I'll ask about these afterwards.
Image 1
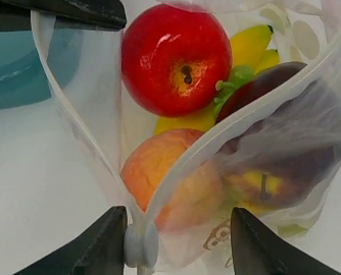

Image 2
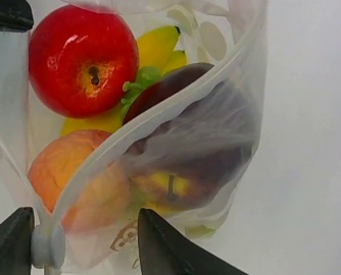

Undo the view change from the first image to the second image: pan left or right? Left
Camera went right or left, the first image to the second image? Right
